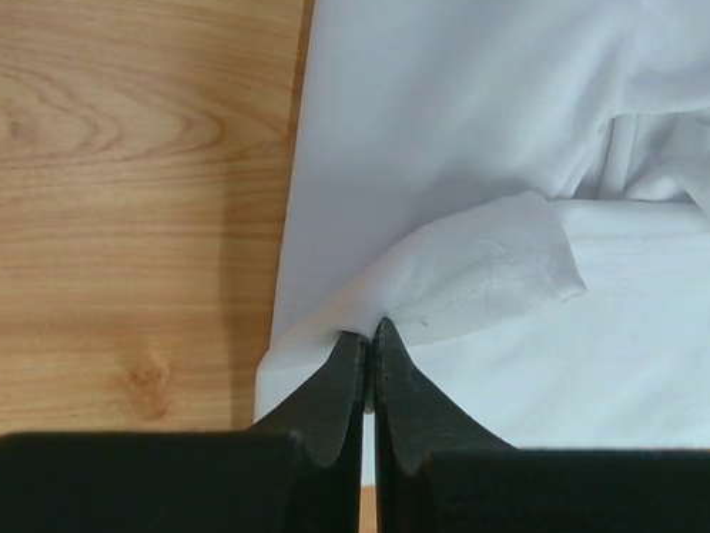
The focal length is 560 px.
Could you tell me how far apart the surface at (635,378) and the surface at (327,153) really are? About 174 millimetres apart.
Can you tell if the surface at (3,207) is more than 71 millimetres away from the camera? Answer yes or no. Yes.
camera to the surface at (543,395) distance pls 236 millimetres, roughly.
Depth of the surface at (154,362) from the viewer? It's about 204 millimetres away.
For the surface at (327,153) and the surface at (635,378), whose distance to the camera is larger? The surface at (635,378) is the more distant one.
